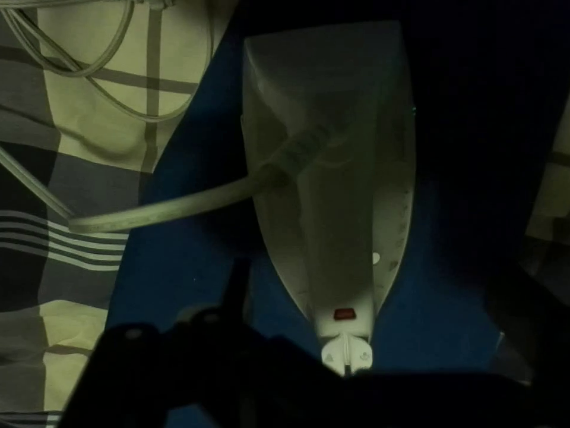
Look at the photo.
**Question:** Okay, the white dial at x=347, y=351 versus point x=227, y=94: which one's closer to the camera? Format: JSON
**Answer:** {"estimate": "white dial at x=347, y=351"}

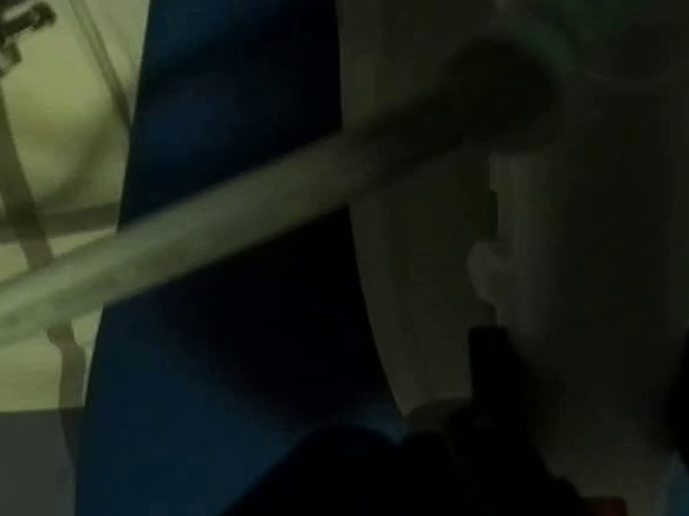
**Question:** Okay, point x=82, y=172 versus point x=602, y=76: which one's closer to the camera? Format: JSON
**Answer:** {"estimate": "point x=602, y=76"}

